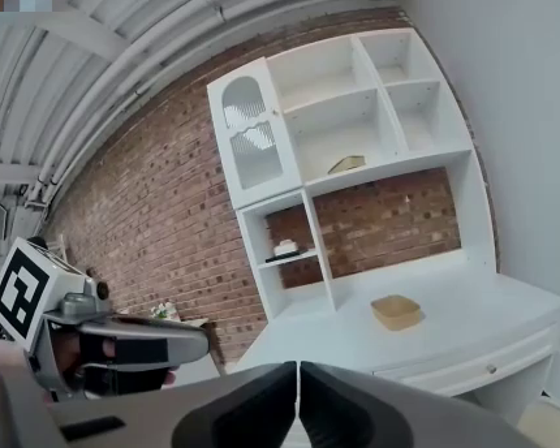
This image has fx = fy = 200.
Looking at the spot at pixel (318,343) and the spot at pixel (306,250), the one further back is the spot at pixel (306,250).
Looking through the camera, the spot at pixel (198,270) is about 1.244 m away.
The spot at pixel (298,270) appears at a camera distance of 1.043 m.
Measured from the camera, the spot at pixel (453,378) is 0.265 m away.
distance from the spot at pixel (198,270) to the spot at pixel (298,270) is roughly 0.678 m
